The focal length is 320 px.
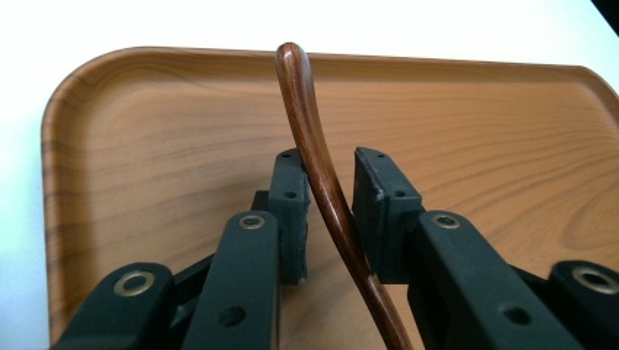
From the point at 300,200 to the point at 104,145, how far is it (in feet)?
0.227

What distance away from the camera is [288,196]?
8.0cm

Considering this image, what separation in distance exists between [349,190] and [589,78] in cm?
27.5

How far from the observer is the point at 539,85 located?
23.9 cm

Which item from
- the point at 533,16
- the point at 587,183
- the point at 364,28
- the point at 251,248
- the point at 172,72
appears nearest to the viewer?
the point at 251,248

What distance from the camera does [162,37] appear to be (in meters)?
0.128

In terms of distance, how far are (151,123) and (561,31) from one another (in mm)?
381

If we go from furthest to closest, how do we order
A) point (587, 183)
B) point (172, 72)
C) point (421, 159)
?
point (587, 183) → point (421, 159) → point (172, 72)

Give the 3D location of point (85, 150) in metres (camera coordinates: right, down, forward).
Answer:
(-0.070, -0.008, 0.097)

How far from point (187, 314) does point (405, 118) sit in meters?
0.136

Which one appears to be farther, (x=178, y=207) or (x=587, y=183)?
(x=587, y=183)

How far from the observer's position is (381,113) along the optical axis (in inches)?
6.23

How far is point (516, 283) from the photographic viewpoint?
0.180 feet

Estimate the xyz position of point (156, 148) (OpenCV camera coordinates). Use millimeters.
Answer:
(-52, -9, 107)

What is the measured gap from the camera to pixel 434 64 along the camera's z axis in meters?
0.177

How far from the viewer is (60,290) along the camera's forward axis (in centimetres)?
7.7

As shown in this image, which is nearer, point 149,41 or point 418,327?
point 418,327

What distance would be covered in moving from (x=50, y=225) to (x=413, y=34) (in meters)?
0.208

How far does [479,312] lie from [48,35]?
0.151 metres

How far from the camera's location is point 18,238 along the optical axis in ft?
0.281

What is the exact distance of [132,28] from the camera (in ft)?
0.408

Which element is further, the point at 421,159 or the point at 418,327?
the point at 421,159

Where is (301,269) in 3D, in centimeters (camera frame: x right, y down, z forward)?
(-0.2, 2.5, 8.5)
